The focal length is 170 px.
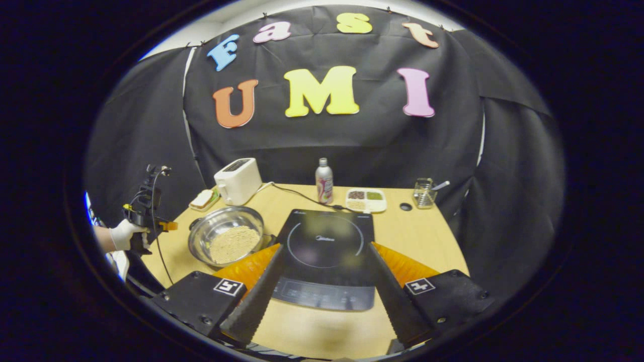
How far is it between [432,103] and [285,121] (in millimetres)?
732

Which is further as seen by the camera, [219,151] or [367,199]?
[219,151]

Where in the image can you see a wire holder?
(424, 192)

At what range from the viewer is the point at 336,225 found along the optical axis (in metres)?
0.453

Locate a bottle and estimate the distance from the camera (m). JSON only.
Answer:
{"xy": [323, 181], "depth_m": 0.580}

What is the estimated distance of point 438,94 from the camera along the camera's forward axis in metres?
0.489

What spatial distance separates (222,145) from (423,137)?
111.1cm

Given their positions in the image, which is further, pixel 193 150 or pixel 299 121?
pixel 193 150

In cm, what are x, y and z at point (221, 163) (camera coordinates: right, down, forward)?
(-66.3, -16.7, 89.9)

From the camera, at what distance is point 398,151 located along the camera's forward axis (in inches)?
27.42

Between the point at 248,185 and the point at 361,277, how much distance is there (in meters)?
0.614

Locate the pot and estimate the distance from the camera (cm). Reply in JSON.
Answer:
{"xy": [221, 220], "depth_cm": 45.4}

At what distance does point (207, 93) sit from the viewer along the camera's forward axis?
0.638 m

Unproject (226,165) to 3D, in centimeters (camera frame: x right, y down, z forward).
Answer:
(-61.5, -14.9, 89.3)

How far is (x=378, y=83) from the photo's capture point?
1.851 ft

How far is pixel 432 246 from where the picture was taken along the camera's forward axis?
36.8cm

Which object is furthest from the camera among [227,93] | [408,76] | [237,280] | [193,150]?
[193,150]

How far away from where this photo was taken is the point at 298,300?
246 mm

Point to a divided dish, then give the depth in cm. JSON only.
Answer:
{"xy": [366, 199], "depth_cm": 61.7}

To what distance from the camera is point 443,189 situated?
714mm

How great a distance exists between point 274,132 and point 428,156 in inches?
31.02
